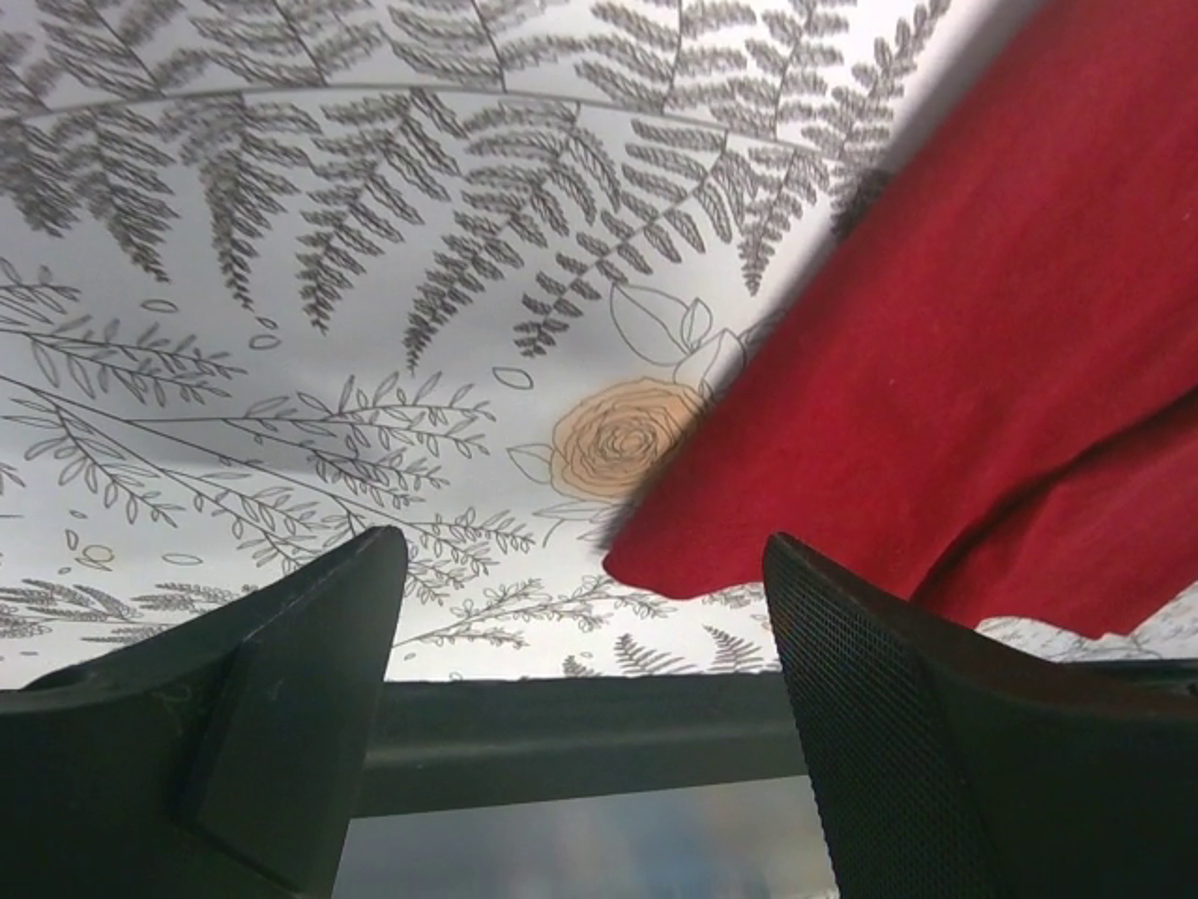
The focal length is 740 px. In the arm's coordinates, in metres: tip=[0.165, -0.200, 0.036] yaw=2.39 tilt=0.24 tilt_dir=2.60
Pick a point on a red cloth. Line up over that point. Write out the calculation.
Red cloth: pixel (1000, 323)
Going straight down, the gripper lands at: (552, 454)
Gap right in the image ≈ 0.095 m
Gap up in the image ≈ 0.029 m
Image right, in the arm's axes = (cos(yaw), sin(yaw)) = (cos(2.39), sin(2.39)) = (-0.731, 0.683)
Image up, in the arm's axes = (-sin(yaw), cos(yaw)) = (-0.683, -0.731)
Move = gap right * image right + gap up * image up = 0.095 * (-0.731, 0.683) + 0.029 * (-0.683, -0.731) = (-0.089, 0.044) m
Target = tip + move = (0.165, -0.200) + (-0.089, 0.044) = (0.076, -0.156) m
Distance to move = sqrt((-0.089)^2 + 0.044^2) = 0.099 m
Already lined up (within 0.02 m)? 0.099 >= 0.02, so no
